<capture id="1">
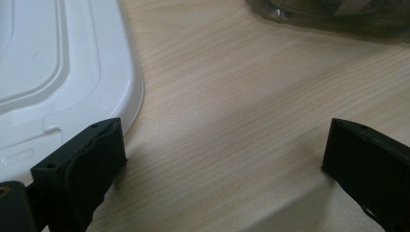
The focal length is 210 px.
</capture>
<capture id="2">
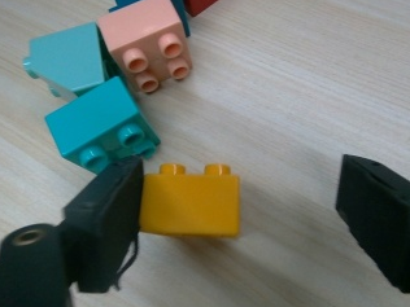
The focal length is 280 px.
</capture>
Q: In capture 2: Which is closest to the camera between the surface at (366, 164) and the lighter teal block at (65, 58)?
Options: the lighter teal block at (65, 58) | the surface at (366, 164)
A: the surface at (366, 164)
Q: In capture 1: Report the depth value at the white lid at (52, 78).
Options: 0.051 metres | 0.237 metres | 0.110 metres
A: 0.110 metres
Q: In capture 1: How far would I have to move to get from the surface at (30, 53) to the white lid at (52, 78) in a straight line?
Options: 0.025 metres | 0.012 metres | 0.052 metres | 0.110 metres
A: 0.025 metres
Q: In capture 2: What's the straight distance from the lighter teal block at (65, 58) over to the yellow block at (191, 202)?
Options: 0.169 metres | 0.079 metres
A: 0.079 metres
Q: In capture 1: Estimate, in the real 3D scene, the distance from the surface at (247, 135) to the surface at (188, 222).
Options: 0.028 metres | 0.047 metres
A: 0.047 metres
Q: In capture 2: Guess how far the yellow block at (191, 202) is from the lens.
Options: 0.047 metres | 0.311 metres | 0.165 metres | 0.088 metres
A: 0.088 metres
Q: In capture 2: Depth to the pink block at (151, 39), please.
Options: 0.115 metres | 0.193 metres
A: 0.115 metres
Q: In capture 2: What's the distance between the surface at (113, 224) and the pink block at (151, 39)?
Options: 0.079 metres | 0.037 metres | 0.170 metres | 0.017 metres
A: 0.079 metres
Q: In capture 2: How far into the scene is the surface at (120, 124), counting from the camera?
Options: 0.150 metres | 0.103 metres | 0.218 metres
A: 0.103 metres
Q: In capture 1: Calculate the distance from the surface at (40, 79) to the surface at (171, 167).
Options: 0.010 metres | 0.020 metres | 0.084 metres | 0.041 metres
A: 0.084 metres
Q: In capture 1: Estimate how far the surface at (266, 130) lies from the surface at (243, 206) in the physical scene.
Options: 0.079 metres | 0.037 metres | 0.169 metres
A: 0.037 metres
